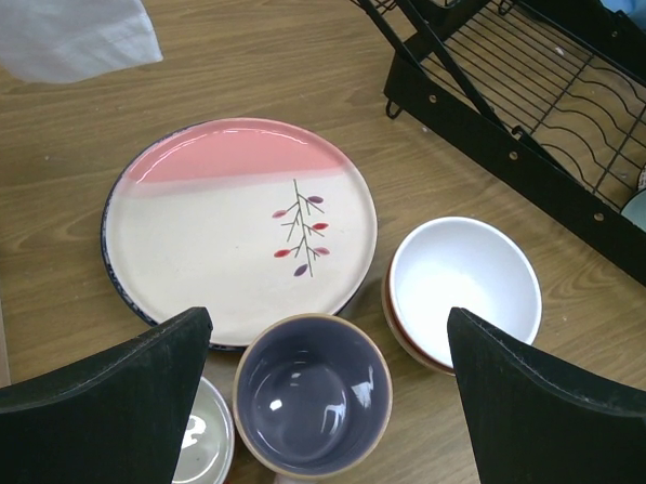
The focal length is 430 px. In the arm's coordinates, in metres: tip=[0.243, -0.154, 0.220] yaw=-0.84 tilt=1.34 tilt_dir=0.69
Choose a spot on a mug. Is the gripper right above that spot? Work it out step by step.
Mug: at (313, 379)
Going straight down, the gripper lands at: (295, 403)
Error right in the picture ≈ 0.012 m
Error up in the picture ≈ 0.018 m
Picture right, in the arm's axes = (cos(yaw), sin(yaw)) = (cos(-0.84), sin(-0.84)) = (0.667, -0.745)
Picture up, in the arm's axes = (-sin(yaw), cos(yaw)) = (0.745, 0.667)
Move = error right × picture right + error up × picture up = 0.012 × (0.667, -0.745) + 0.018 × (0.745, 0.667) = (0.021, 0.003) m
Target = tip + move = (0.243, -0.154) + (0.021, 0.003) = (0.264, -0.151) m
Distance to move = √(0.021² + 0.003²) = 0.021 m
Lined up (within 0.02 m)? 0.021 ≥ 0.02, so no
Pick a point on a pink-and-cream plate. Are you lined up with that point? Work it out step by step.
Pink-and-cream plate: at (242, 219)
Going straight down, the gripper lands at: (295, 403)
Error right in the picture ≈ -0.051 m
Error up in the picture ≈ 0.137 m
Picture right, in the arm's axes = (cos(yaw), sin(yaw)) = (cos(-0.84), sin(-0.84)) = (0.667, -0.745)
Picture up, in the arm's axes = (-sin(yaw), cos(yaw)) = (0.745, 0.667)
Move = error right × picture right + error up × picture up = -0.051 × (0.667, -0.745) + 0.137 × (0.745, 0.667) = (0.068, 0.129) m
Target = tip + move = (0.243, -0.154) + (0.068, 0.129) = (0.311, -0.025) m
Distance to move = √(0.068² + 0.129²) = 0.146 m
Lined up (within 0.02 m)? 0.146 ≥ 0.02, so no
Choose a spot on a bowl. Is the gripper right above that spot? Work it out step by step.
Bowl: at (455, 262)
Going straight down, the gripper lands at: (295, 403)
Error right in the picture ≈ 0.121 m
Error up in the picture ≈ 0.105 m
Picture right, in the arm's axes = (cos(yaw), sin(yaw)) = (cos(-0.84), sin(-0.84)) = (0.667, -0.745)
Picture up, in the arm's axes = (-sin(yaw), cos(yaw)) = (0.745, 0.667)
Move = error right × picture right + error up × picture up = 0.121 × (0.667, -0.745) + 0.105 × (0.745, 0.667) = (0.159, -0.020) m
Target = tip + move = (0.243, -0.154) + (0.159, -0.020) = (0.402, -0.174) m
Distance to move = √(0.159² + (-0.020)²) = 0.160 m
Lined up (within 0.02 m)? 0.160 ≥ 0.02, so no
